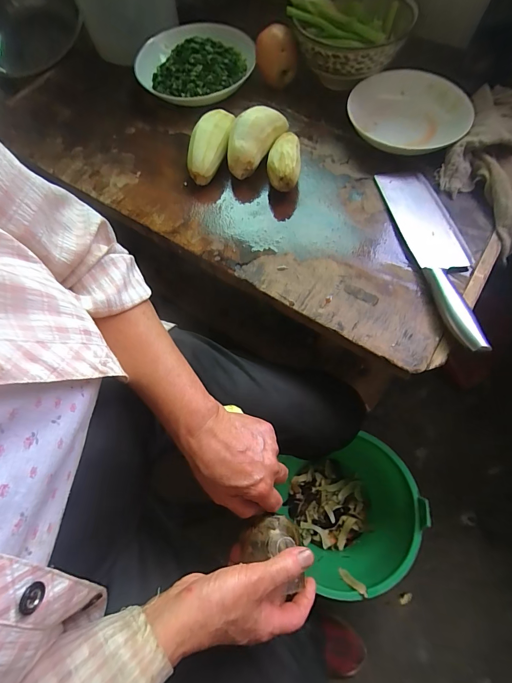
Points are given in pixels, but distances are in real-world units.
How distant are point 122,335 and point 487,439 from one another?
0.97 meters

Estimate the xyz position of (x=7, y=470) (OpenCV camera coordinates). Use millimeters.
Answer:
(-132, 69, 173)

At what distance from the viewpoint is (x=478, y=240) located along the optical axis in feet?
1.43

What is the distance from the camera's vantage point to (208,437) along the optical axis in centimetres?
29.6

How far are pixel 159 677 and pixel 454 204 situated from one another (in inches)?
23.38

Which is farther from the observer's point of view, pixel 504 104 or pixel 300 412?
pixel 504 104

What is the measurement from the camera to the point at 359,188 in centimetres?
47.3

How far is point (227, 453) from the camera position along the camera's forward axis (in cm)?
29.8

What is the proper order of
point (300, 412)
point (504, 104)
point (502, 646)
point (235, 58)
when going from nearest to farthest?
point (300, 412) → point (504, 104) → point (235, 58) → point (502, 646)

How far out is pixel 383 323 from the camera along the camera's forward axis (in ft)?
1.28

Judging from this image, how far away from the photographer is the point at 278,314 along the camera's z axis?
29.16 inches

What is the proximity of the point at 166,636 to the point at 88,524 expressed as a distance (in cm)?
10.0

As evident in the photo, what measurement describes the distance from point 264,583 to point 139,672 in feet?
0.32

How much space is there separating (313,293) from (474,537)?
796 millimetres

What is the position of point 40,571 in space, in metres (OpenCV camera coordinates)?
(-0.121, 0.129, 0.184)

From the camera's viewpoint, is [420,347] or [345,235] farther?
[345,235]

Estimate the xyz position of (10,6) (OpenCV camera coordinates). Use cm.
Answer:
(-51.0, -69.7, 68.0)

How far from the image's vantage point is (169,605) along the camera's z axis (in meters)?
0.25

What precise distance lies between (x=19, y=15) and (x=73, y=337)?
92.3 cm

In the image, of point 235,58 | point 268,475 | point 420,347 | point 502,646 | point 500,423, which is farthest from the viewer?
point 500,423

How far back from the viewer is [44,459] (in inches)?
7.36

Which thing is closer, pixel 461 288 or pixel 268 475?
pixel 268 475

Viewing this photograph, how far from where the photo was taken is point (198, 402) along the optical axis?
29.6cm
